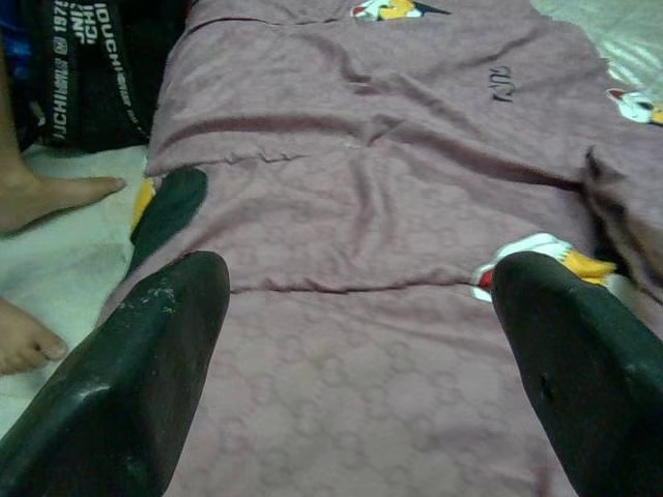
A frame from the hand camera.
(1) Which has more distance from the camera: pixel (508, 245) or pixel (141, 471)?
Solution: Pixel (508, 245)
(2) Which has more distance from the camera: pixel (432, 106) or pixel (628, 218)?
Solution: Pixel (432, 106)
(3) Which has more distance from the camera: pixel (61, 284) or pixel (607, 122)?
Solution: Pixel (61, 284)
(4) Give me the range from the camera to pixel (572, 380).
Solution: ~0.07 meters
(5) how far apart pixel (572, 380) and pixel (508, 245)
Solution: ~0.21 meters
